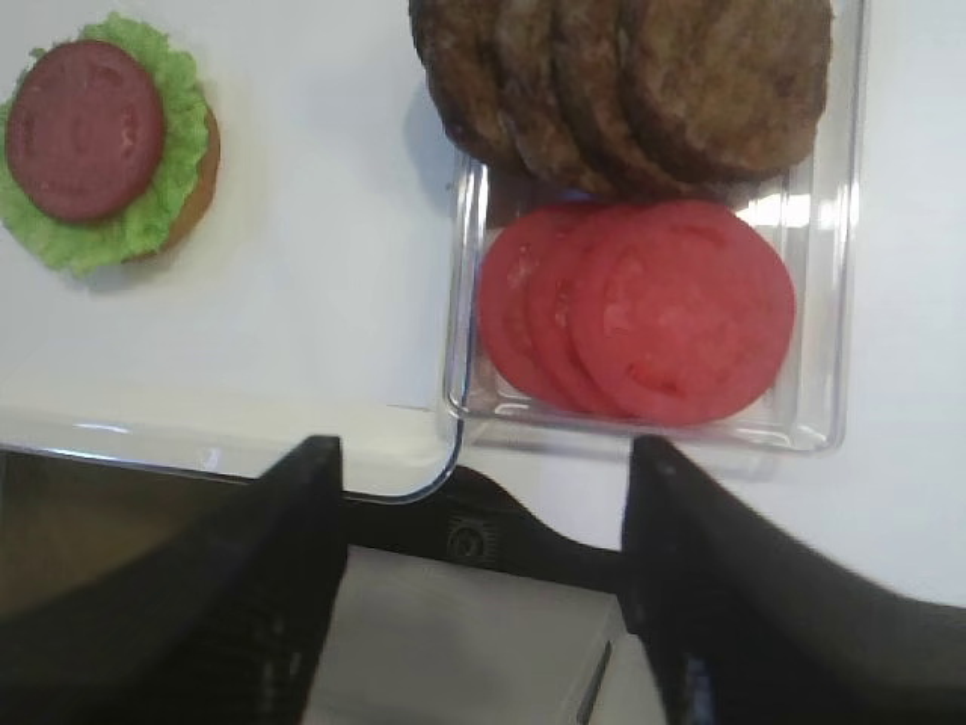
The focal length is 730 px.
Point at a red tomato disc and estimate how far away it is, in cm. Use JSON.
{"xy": [682, 316], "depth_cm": 26.5}
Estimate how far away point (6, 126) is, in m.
0.346
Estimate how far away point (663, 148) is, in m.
0.249
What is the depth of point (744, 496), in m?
0.280
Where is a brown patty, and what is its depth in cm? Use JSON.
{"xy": [450, 29], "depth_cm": 24.7}
